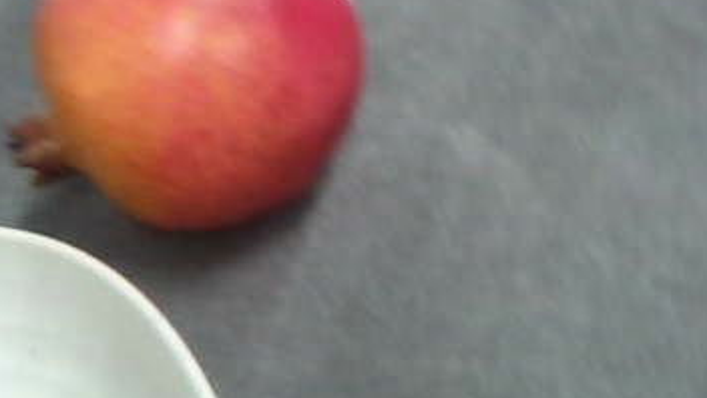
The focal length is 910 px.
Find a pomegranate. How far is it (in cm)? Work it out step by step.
Location: (199, 43)
Edge pixels: (38, 1), (349, 118)
Size in the image = √((349 − 38)² + (118 − 1)²) = 332 px
Actual size ≈ 7.8 cm
Depth = focal length × actual size ÷ size in the image = 910 × 7.8 ÷ 332 = 21.4 cm
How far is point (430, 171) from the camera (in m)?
0.246
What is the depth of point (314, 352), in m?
0.216
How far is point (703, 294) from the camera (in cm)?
20.8
